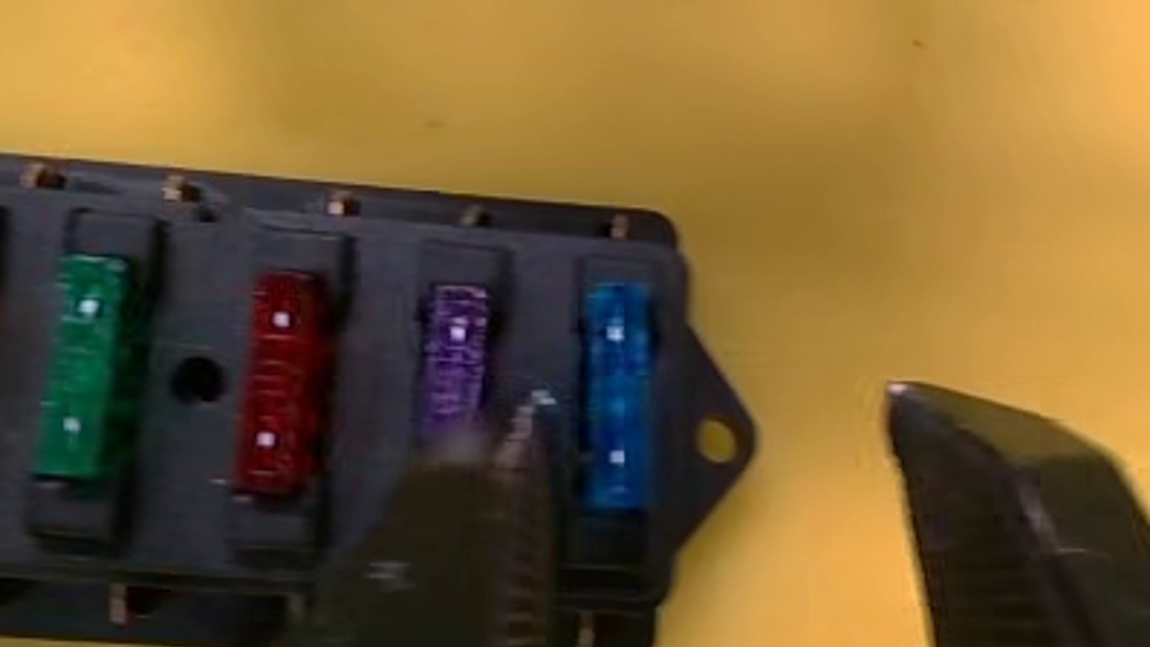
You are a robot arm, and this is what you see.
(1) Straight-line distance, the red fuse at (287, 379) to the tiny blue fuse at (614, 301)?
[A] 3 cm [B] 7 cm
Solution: A
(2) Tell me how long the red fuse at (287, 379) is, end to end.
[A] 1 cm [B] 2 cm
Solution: B
